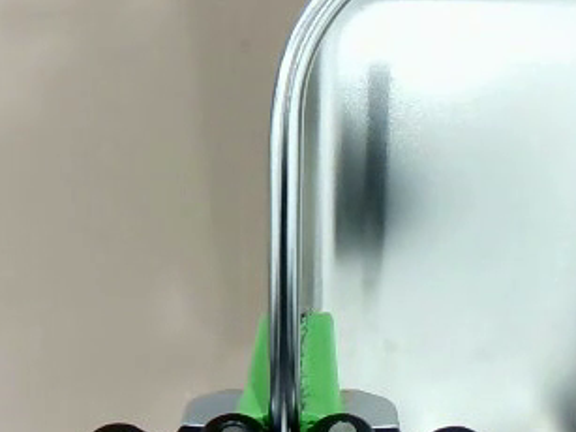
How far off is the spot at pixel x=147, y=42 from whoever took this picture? 293 mm
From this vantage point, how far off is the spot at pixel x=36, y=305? 330 mm
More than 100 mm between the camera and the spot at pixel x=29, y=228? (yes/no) yes
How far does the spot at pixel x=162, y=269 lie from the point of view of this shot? 327 mm
